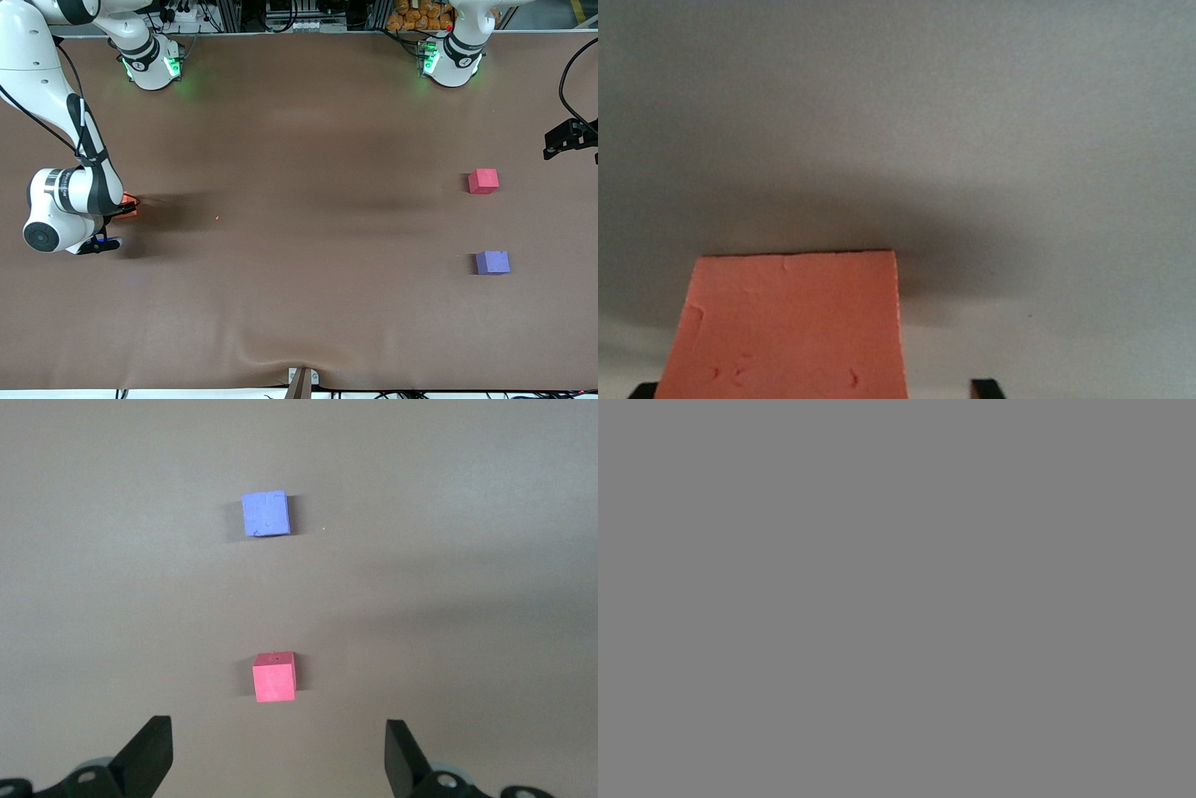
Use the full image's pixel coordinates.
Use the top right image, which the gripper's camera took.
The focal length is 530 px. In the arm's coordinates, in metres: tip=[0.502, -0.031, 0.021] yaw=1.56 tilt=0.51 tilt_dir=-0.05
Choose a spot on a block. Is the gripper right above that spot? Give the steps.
Block: at (787, 362)
Where the gripper would land: (820, 391)
Error right in the picture: about -0.005 m
Error up in the picture: about 0.036 m
Picture right, in the arm's axes = (cos(yaw), sin(yaw)) = (cos(1.56), sin(1.56)) = (0.011, 1.000)
Picture up, in the arm's axes = (-sin(yaw), cos(yaw)) = (-1.000, 0.011)
Move = error right * picture right + error up * picture up = -0.005 * (0.011, 1.000) + 0.036 * (-1.000, 0.011) = (-0.036, -0.005) m
Target = tip + move = (0.502, -0.031) + (-0.036, -0.005) = (0.466, -0.036) m
Distance to move = sqrt((-0.036)^2 + (-0.005)^2) = 0.036 m
Lined up (within 0.02 m)? 0.036 >= 0.02, so no
